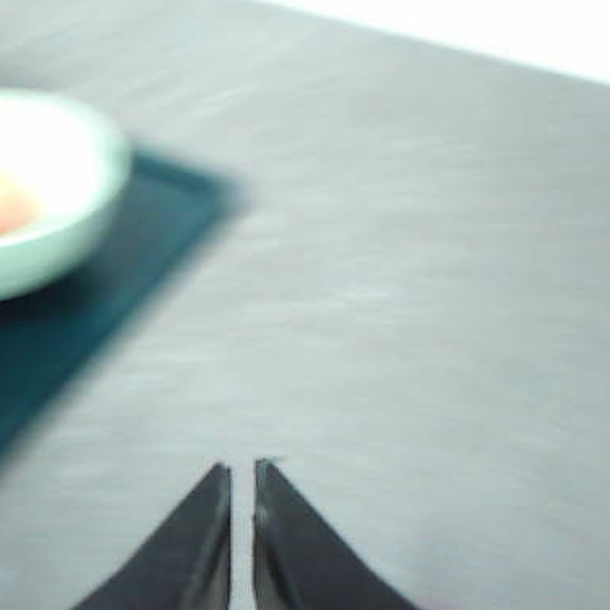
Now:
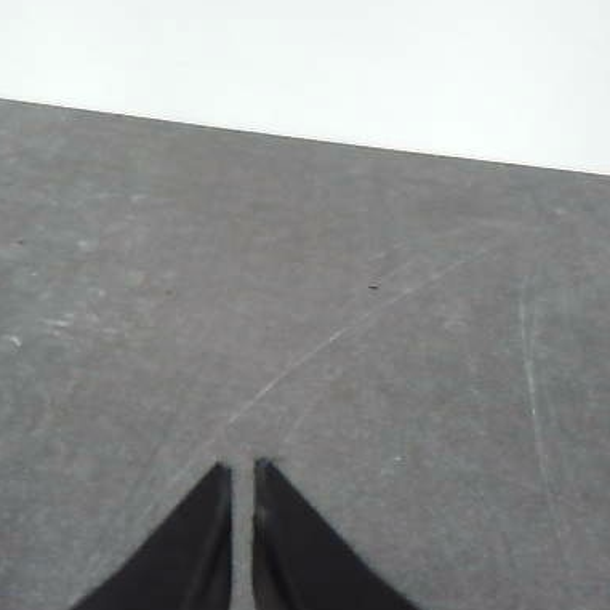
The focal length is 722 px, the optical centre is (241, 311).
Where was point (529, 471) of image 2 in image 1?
out of view
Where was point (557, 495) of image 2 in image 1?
out of view
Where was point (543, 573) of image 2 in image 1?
out of view
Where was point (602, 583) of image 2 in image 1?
out of view
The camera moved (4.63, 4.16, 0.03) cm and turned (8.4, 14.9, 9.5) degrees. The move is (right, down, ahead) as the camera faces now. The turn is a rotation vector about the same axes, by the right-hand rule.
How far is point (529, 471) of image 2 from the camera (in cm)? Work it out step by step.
Match in image 1: out of view, so can't triangulate
Depth by eye ≈ 32.9 cm
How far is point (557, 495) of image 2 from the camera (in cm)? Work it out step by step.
Match in image 1: out of view, so can't triangulate
Depth by eye ≈ 31.9 cm
